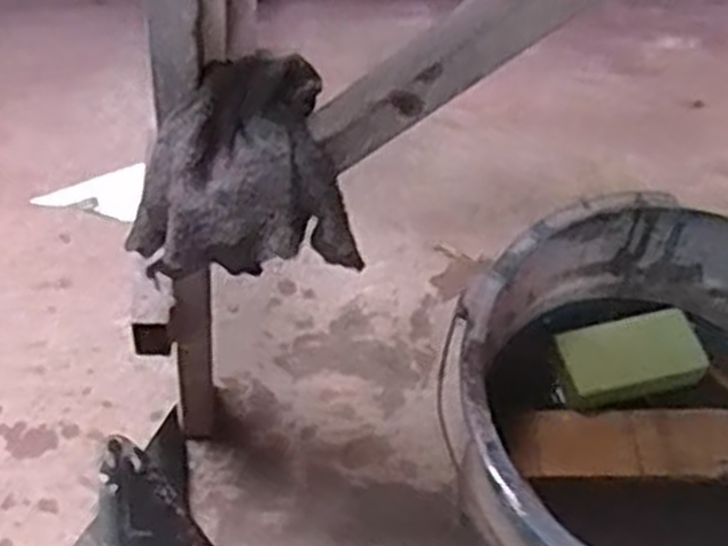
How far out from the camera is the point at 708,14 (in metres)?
1.12

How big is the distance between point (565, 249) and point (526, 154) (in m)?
0.31

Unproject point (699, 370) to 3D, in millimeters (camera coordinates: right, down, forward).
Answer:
(229, 67, 700)

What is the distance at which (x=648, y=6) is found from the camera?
1117 mm

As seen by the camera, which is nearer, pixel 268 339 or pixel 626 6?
pixel 268 339

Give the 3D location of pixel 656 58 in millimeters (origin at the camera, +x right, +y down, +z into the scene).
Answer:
(310, -231, 1080)

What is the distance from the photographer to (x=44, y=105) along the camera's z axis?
100.4 centimetres

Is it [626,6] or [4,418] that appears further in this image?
[626,6]

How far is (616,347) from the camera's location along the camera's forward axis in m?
0.70

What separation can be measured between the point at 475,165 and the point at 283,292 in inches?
9.23

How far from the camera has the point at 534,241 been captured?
0.64 meters

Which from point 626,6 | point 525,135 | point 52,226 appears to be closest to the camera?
point 52,226

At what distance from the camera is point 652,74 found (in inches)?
42.08

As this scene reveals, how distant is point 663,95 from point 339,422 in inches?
20.25

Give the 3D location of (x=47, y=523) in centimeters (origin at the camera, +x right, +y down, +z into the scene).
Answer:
(-25.1, 19.9, 74.8)

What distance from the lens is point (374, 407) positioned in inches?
32.61

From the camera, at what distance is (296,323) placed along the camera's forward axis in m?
0.86

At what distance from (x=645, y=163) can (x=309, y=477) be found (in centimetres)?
47.0

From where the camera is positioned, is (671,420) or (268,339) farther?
(268,339)

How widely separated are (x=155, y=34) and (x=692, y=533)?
599mm

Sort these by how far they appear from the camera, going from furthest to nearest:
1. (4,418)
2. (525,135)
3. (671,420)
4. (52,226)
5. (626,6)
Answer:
(626,6)
(525,135)
(52,226)
(4,418)
(671,420)

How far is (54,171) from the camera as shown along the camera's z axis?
0.95 metres

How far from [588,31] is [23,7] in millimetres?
630
